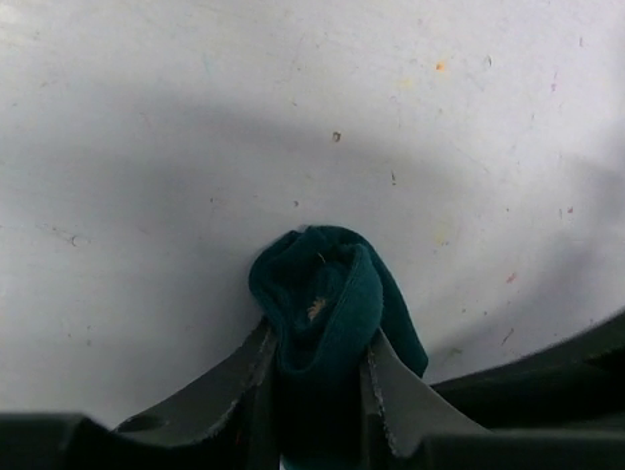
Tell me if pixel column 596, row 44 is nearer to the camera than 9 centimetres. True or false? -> false
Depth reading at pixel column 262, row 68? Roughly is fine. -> Looks like 14 centimetres.
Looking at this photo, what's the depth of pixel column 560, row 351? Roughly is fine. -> The camera is 16 centimetres from pixel column 560, row 351.
